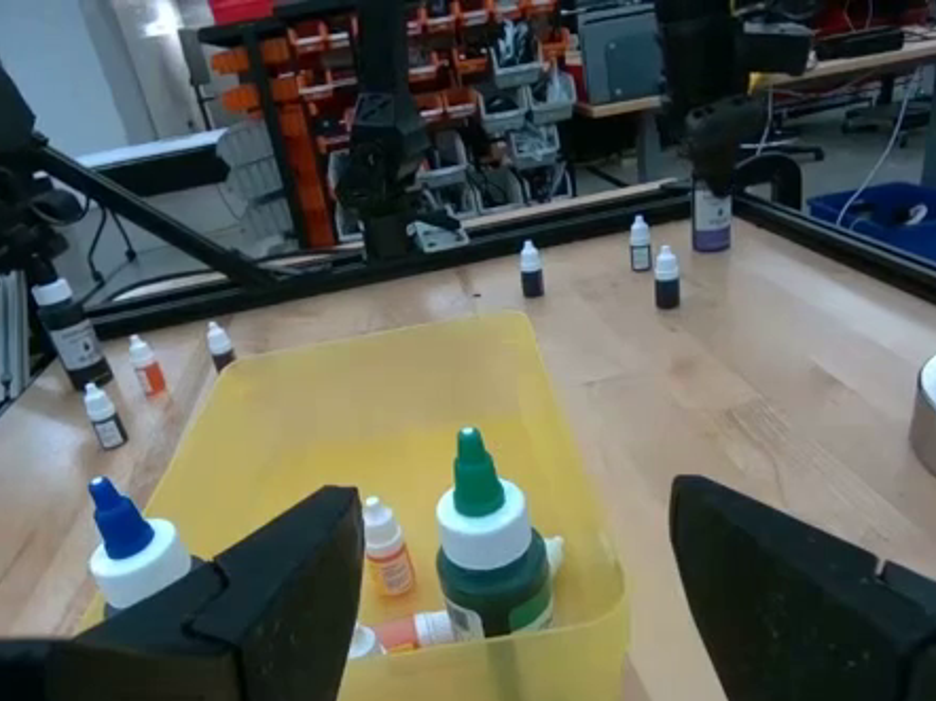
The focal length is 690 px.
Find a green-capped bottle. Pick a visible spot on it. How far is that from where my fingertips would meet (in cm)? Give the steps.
Where the fingertips would meet: pixel (519, 502), depth ≈ 10.9 cm
Green-capped bottle: pixel (490, 560), depth ≈ 19.5 cm
Forward = object depth - fingertip depth = 19.5 - 10.9 = 8.6 cm
Right of the fingertips ≈ 0.0 cm
Down from the fingertips ≈ 3.1 cm
Total distance = sqrt(forward^2 + right^2 + down^2) = sqrt(8.6^2 + 0.0^2 + 3.1^2) = 9.1 cm
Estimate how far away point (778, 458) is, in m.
0.353
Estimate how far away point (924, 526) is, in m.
0.293
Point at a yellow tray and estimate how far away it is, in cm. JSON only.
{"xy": [346, 411], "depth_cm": 43.5}
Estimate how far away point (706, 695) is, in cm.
24.3
